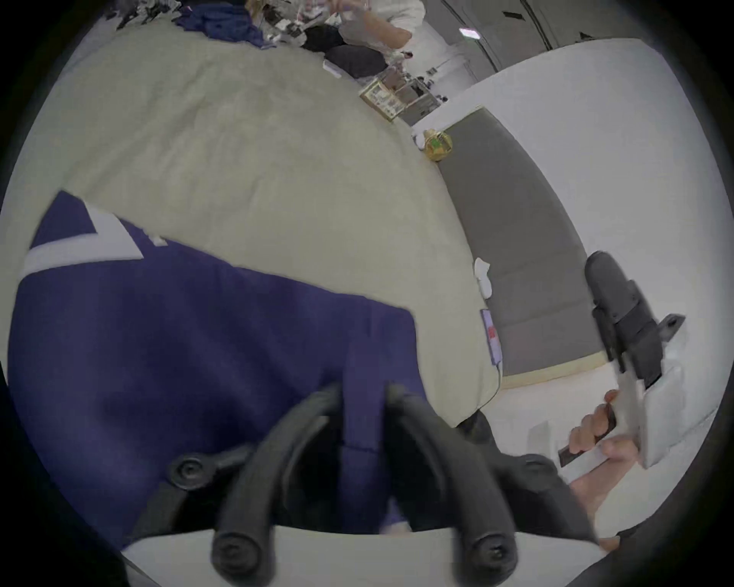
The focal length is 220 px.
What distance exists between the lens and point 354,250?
0.25 meters

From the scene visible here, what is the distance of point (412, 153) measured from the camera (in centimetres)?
62.0

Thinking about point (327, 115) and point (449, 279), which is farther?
point (449, 279)

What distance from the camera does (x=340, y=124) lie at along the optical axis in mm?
337

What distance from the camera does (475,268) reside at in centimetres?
63.1

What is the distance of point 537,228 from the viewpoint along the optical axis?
1.772 feet

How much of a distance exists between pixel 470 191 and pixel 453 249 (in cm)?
37.2

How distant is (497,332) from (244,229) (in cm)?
70.6

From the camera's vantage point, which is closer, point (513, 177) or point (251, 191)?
point (251, 191)

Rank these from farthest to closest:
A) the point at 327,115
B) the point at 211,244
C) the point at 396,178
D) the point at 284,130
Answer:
the point at 396,178 > the point at 327,115 > the point at 284,130 > the point at 211,244

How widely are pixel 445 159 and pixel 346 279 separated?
3.020 ft

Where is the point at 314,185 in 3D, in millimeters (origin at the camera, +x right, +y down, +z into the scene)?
(-63, -131, 237)

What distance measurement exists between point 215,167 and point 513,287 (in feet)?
2.47

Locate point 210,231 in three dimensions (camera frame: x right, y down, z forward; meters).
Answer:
(-0.123, -0.049, 0.138)

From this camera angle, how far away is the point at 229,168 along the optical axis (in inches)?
6.25

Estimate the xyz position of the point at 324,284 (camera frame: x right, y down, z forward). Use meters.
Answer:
(-0.040, -0.009, 0.204)

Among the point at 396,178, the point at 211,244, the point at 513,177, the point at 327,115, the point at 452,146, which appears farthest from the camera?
the point at 452,146

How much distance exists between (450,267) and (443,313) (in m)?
0.15

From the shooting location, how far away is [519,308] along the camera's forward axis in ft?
1.86

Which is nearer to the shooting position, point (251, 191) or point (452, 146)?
point (251, 191)

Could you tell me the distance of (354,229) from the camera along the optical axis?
26.3 cm

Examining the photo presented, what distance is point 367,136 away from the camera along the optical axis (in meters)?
0.41

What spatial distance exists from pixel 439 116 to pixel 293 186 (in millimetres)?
1443
